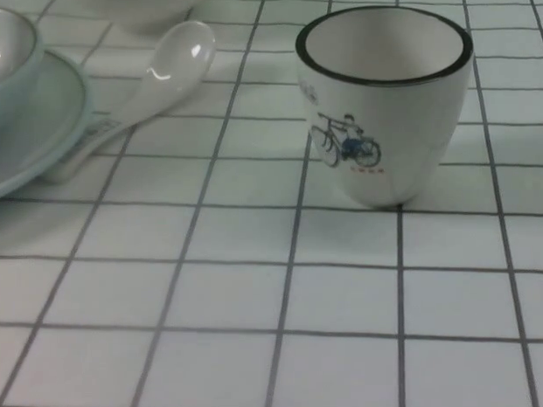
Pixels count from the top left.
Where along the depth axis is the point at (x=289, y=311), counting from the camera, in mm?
Approximately 321 mm.
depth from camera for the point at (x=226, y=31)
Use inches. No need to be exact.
Looks like 20 in.
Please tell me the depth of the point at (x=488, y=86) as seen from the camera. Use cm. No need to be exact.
I'd say 46 cm.
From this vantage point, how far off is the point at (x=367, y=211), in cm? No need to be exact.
37 cm from the camera.
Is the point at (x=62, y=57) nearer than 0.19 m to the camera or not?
no
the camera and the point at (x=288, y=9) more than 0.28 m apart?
yes
